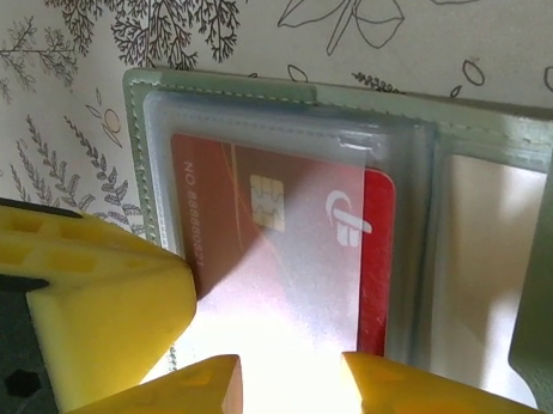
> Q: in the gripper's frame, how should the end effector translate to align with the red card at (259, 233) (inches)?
left 0.3 inches and up 0.9 inches
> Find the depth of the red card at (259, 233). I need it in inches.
about 3.9 inches
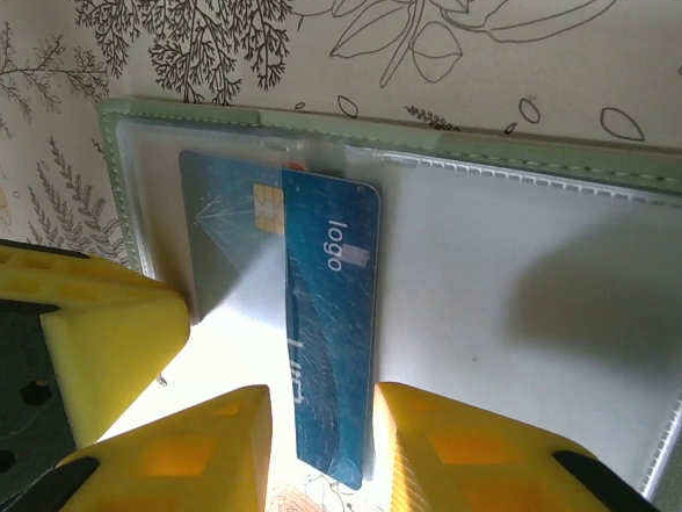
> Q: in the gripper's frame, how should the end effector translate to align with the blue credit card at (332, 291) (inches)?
right 0.1 inches and up 0.7 inches
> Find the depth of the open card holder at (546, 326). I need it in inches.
about 3.1 inches
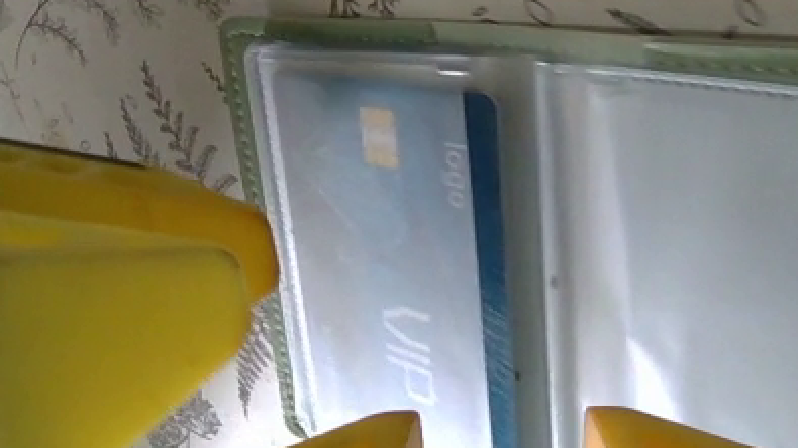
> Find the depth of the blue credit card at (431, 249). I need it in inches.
about 5.5 inches
